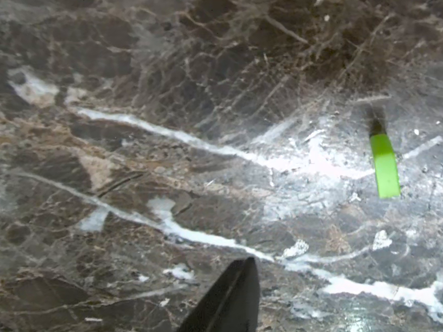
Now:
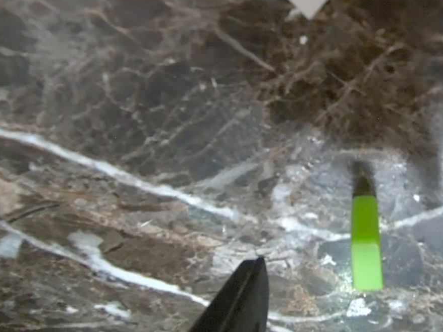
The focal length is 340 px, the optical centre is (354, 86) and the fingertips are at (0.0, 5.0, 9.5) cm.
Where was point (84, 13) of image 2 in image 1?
[174, 15]
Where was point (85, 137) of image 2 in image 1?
[167, 112]
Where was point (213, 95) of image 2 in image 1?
[264, 66]
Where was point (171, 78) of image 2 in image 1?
[234, 57]
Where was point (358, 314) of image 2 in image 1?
[382, 246]
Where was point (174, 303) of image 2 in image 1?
[231, 258]
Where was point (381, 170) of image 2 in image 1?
[388, 112]
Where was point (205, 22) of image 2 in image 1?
[259, 12]
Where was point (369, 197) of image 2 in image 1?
[382, 135]
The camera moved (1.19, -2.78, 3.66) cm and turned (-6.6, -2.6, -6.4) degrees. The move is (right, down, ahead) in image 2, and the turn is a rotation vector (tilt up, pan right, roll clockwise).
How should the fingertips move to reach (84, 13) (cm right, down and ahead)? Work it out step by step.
Match in image 1: (174, 15)
Lens distortion: small
Corrected for the turn = (174, 15) rotated by (6.6, 2.6, 6.4) degrees = (199, -44)
Parallax in x = 199 - 84 = 115 px
Pixels from centre = 199 - 354 = -155 px
Depth = (focal length * move right - pixels from centre * move ahead) / parallax = (340 * 1.19 - (-155) * 3.66) / 115 = (404.6 - (-567.3)) / 115 = 971.9 / 115 = 8.5 cm
Right of the camera = (x - centre x) * depth / focal length = (84 - 354) * 8.5 / 340 = -6.8 cm
Down from the camera = (y - centre y) * depth / focal length = (13 - 86) * 8.5 / 340 = -1.8 cm
Offset = (right, down, depth) - fingertips = (-6.8, -1.8, 8.5) - (0.0, 5.0, 9.5) = (-6.8, -6.8, -1.0) cm
Would closing now pinch that exact spot? no
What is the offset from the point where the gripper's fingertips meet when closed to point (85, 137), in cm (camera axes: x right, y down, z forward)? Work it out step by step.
Match in image 1: (167, 112)
Lens distortion: small
Corrected for the turn = (167, 112) rotated by (6.6, 2.6, 6.4) degrees = (187, 53)
Parallax in x = 187 - 85 = 102 px
Pixels from centre = 187 - 354 = -167 px
Depth = (focal length * move right - pixels from centre * move ahead) / parallax = (340 * 1.19 - (-167) * 3.66) / 102 = (404.6 - (-611.22)) / 102 = 1015.82 / 102 = 10.0 cm
Right of the camera = (x - centre x) * depth / focal length = (85 - 354) * 10.0 / 340 = -7.9 cm
Down from the camera = (y - centre y) * depth / focal length = (137 - 86) * 10.0 / 340 = 1.5 cm
Offset = (right, down, depth) - fingertips = (-7.9, 1.5, 10.0) - (0.0, 5.0, 9.5) = (-7.9, -3.5, 0.5) cm
Would closing now pinch that exact spot? no
